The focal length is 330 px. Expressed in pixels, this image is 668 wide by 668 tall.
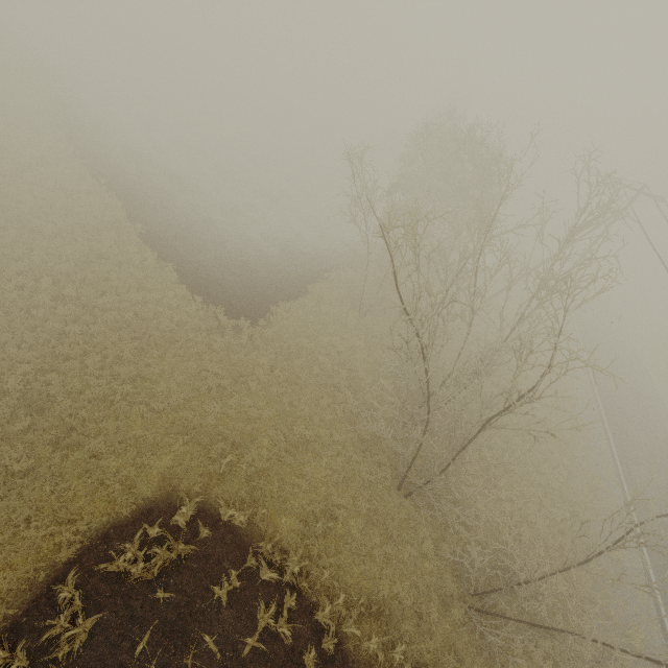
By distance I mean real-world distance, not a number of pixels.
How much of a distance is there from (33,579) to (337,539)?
9325mm

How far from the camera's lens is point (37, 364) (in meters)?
13.0

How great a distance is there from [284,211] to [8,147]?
1847 centimetres

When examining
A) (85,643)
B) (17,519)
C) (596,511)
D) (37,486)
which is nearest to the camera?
(85,643)

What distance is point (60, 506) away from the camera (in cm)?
1057

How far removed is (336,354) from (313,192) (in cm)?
2222

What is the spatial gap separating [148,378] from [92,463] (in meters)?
3.95

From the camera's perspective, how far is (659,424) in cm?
2523

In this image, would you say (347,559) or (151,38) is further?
(151,38)

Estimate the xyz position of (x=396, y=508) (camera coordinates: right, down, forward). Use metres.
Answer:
(2.68, 7.55, 14.42)

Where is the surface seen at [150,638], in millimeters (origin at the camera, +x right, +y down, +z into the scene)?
(-5206, 8647, 9492)

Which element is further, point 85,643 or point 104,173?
point 104,173

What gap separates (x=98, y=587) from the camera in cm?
982

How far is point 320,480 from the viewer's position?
14.1 metres

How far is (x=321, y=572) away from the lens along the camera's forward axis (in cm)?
1148

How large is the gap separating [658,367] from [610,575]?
88.3ft

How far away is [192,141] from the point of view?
32844mm

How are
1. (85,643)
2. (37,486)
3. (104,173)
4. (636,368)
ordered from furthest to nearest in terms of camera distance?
1. (636,368)
2. (104,173)
3. (37,486)
4. (85,643)

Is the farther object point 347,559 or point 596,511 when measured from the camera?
point 596,511

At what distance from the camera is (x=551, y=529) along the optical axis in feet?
53.1

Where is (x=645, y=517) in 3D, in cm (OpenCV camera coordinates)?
(1720, 1011, 1844)

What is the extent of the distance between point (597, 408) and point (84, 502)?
30.4 meters
